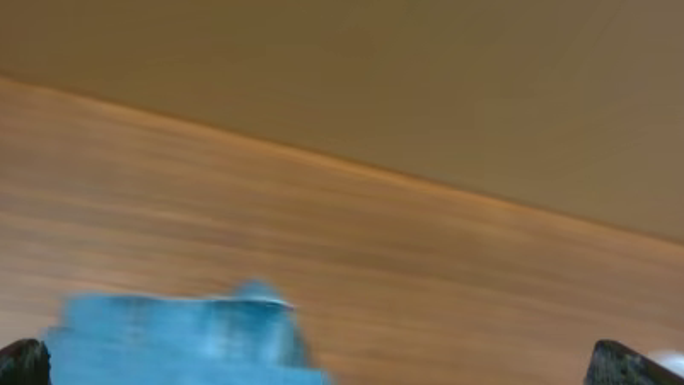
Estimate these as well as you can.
Q1. i need the depth for the folded denim located at (193, 382)
Give it in centimetres.
A1. 31.8 centimeters

Q2. i need the depth for the surface at (408, 310)
Give it in centimetres.
A2. 45.0 centimeters

Q3. i need the depth for the surface at (284, 288)
Give it in centimetres.
A3. 43.0 centimeters

Q4. i need the depth for the surface at (313, 203)
Give it in centimetres.
A4. 47.7 centimeters

Q5. i need the depth for the surface at (43, 17)
Give it in centimetres.
A5. 39.7 centimeters

Q6. i need the depth for the surface at (365, 285)
Give it in centimetres.
A6. 45.1 centimeters

Q7. What distance separates the surface at (232, 241) from the camera in centimetres?
A7. 43.8 centimeters

Q8. How far does the camera sit from the surface at (297, 31) in centimetres?
A8. 38.9 centimeters

